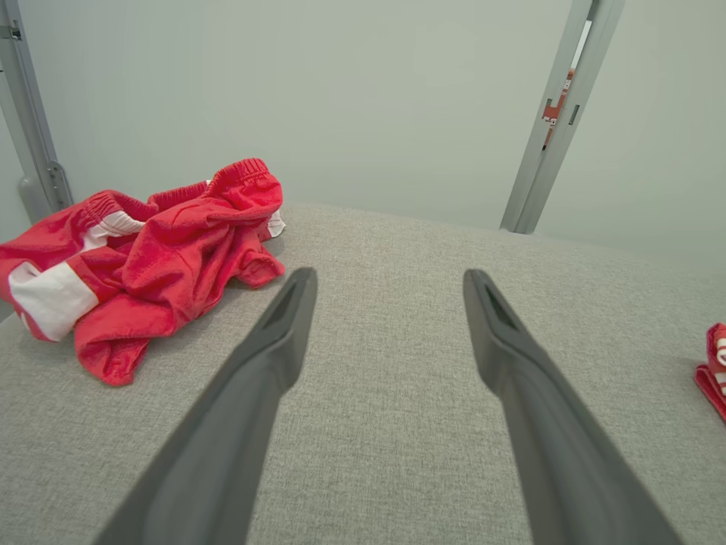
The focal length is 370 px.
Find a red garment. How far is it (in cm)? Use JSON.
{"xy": [117, 269], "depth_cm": 23.9}
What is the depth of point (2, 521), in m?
0.154
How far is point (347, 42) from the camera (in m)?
0.627
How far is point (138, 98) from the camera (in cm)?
70.5
